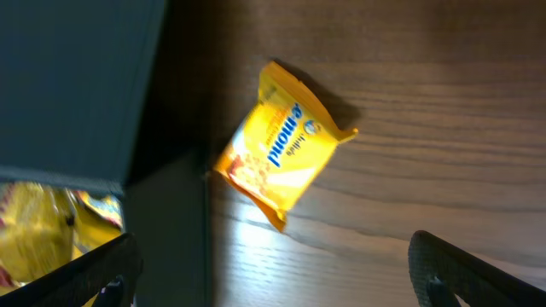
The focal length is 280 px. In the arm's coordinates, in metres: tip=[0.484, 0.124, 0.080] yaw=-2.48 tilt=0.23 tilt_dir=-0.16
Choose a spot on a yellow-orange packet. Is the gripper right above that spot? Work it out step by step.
Yellow-orange packet: at (275, 156)
Spot straight below the gripper: (288, 184)
Error right in the picture ≈ -0.007 m
Error up in the picture ≈ 0.016 m
Picture right, in the arm's axes = (cos(yaw), sin(yaw)) = (cos(-2.48), sin(-2.48)) = (-0.789, -0.614)
Picture up, in the arm's axes = (-sin(yaw), cos(yaw)) = (0.614, -0.789)
Move = error right · picture right + error up · picture up = -0.007 · (-0.789, -0.614) + 0.016 · (0.614, -0.789) = (0.015, -0.008) m
Target = tip + move = (0.484, 0.124) + (0.015, -0.008) = (0.499, 0.116) m
Distance to move = √(0.015² + (-0.008)²) = 0.017 m
Lined up (within 0.02 m)? 0.017 < 0.02, so yes
